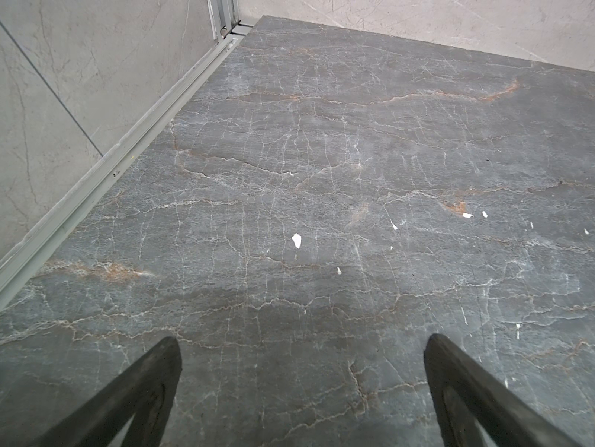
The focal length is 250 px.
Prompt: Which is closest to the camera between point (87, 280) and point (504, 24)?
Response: point (87, 280)

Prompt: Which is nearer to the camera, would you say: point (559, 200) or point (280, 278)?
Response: point (280, 278)

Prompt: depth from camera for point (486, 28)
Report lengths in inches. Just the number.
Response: 12.5

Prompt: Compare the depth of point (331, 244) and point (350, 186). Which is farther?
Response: point (350, 186)

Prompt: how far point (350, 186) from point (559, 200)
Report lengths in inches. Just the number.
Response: 6.5

